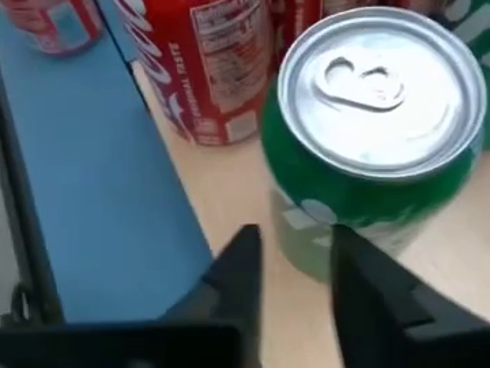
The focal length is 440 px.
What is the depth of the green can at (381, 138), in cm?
11.7
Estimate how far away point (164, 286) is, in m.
0.263
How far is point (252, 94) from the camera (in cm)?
21.4
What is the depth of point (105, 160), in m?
0.301
